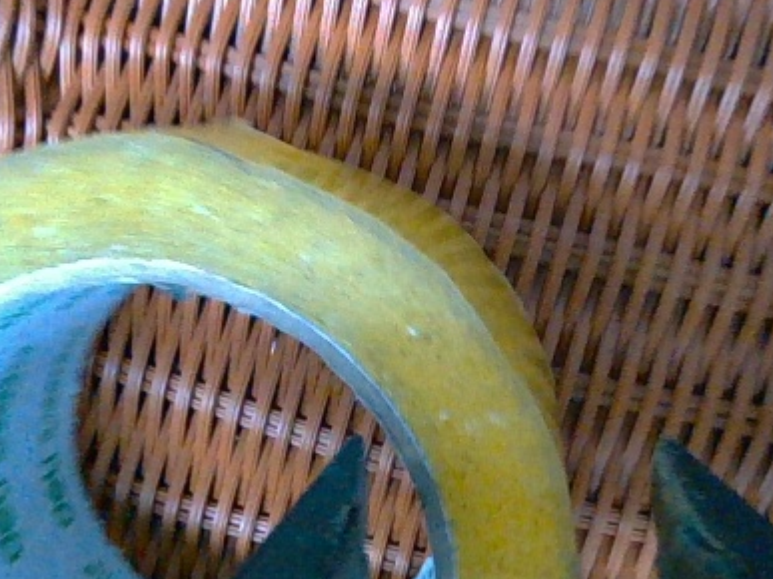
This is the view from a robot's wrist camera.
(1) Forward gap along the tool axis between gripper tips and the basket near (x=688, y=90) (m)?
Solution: about 0.068 m
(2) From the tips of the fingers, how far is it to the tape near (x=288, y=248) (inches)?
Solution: about 1.4 in
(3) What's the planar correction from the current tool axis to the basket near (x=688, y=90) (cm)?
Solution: 4.0 cm right / 2.7 cm up
